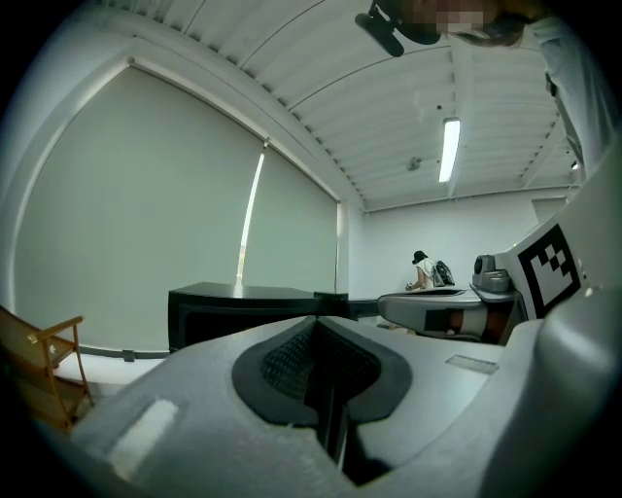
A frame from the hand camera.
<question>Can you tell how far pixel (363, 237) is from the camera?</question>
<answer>~332.7 cm</answer>
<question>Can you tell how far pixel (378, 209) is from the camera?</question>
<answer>~323.8 cm</answer>
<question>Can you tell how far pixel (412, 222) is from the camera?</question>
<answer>~288.8 cm</answer>
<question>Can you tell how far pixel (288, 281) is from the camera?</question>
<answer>~162.4 cm</answer>
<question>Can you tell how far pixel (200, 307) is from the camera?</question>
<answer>~21.6 cm</answer>
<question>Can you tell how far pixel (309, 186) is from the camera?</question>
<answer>~208.9 cm</answer>
